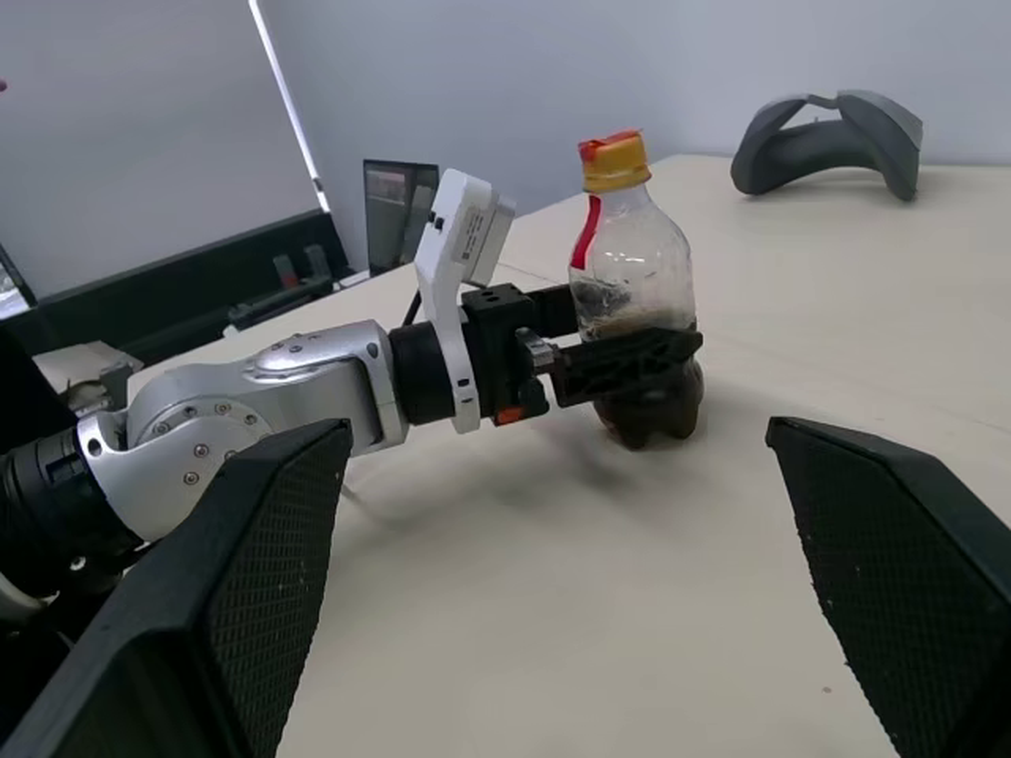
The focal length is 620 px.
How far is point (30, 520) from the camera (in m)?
0.235
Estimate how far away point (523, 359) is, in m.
0.285
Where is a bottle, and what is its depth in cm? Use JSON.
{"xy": [629, 272], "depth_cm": 28.9}
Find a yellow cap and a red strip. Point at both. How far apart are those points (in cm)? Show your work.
Yellow cap: pixel (612, 158), depth ≈ 27.8 cm
Red strip: pixel (588, 236), depth ≈ 29.7 cm
Gap across the image ≈ 3.2 cm
Depth gap = 29.7 - 27.8 = 1.9 cm
Total distance = sqrt(gap across the image^2 + depth gap^2) = sqrt(3.2^2 + 1.9^2) = 3.7 cm
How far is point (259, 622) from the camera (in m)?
0.067
